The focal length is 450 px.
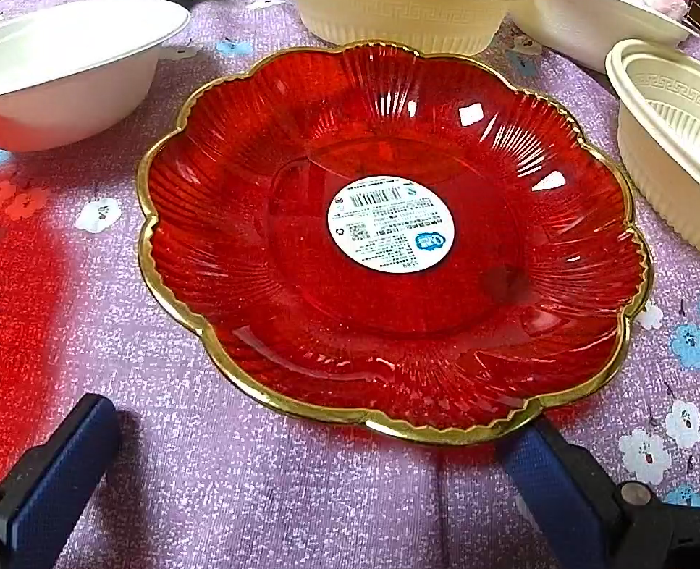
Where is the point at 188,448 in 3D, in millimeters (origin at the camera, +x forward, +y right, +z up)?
(103, -40, -42)

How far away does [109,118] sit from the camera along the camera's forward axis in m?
0.153

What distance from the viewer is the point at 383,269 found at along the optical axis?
0.139m

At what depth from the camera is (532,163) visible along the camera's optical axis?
0.160m

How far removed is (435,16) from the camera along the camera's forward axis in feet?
0.533

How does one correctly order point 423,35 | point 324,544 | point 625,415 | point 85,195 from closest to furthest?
1. point 324,544
2. point 625,415
3. point 85,195
4. point 423,35

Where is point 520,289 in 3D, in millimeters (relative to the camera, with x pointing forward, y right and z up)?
(138, 56, -2)

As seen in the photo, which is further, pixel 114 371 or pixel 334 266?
pixel 334 266

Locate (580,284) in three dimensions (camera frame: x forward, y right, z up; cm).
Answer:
(13.0, 7.4, 0.0)

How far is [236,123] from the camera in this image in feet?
0.499

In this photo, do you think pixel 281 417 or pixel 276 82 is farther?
pixel 276 82

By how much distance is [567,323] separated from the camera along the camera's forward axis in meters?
0.120

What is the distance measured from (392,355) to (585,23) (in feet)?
0.693

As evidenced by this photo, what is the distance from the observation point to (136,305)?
0.125 m

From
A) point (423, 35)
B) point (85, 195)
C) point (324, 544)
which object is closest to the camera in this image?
point (324, 544)

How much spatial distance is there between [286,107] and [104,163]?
7.9cm

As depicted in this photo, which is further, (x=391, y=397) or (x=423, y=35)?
(x=423, y=35)

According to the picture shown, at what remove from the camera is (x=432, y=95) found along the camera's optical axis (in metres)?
0.173

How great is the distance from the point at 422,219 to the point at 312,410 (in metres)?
0.087

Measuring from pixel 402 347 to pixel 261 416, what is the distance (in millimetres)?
43

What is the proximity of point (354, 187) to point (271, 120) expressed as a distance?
42 millimetres

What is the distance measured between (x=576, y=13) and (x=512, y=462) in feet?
0.739

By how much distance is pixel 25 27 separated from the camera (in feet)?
0.538
